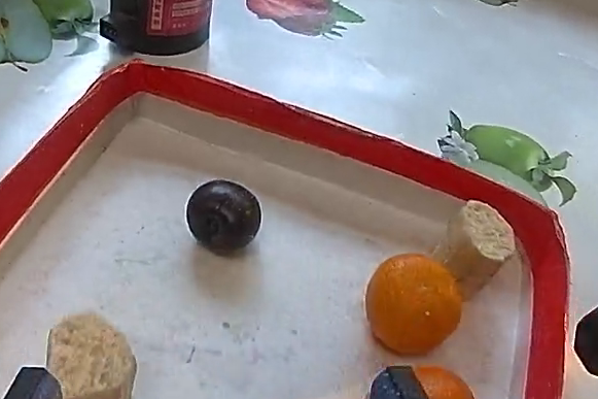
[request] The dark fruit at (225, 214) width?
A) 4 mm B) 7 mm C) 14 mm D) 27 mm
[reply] D
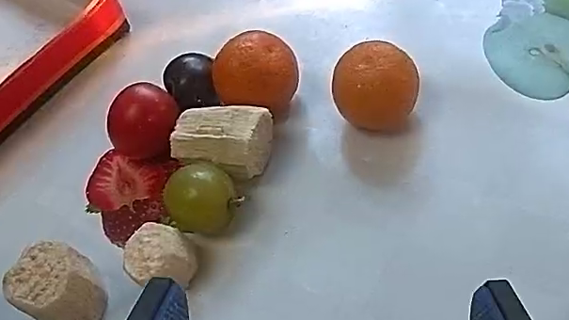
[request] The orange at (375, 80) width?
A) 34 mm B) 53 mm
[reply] A
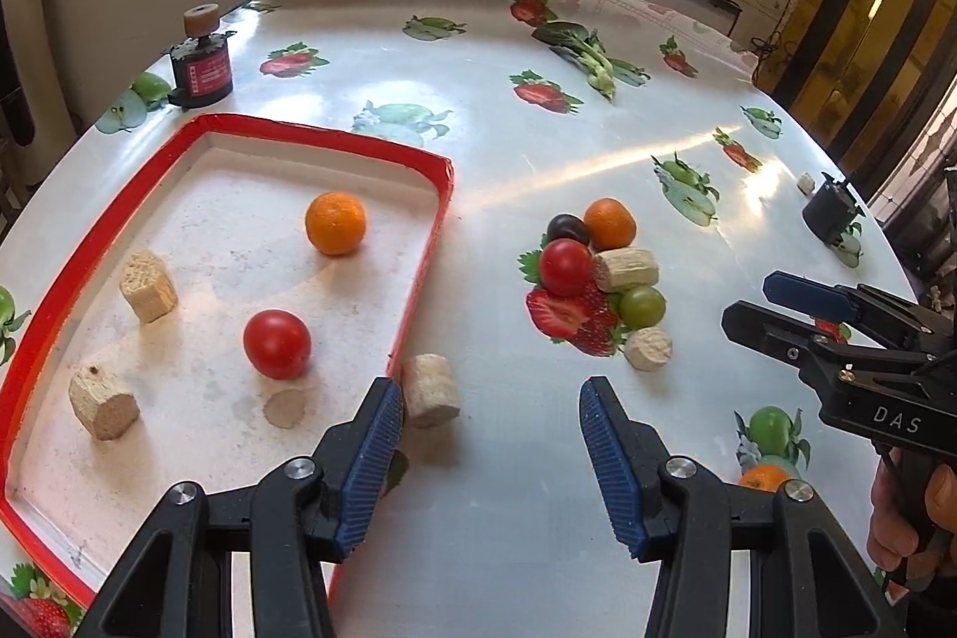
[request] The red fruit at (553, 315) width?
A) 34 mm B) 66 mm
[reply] A
